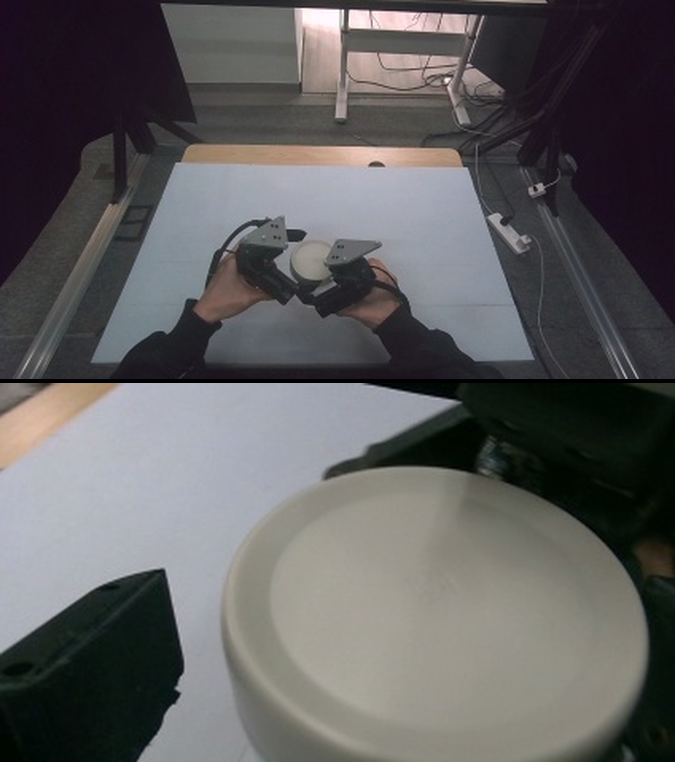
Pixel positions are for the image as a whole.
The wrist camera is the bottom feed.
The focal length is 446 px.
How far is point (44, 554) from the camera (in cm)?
31.2
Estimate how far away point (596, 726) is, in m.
0.08
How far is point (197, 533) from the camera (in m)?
0.33
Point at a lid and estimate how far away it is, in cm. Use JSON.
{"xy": [432, 638], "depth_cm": 7.2}
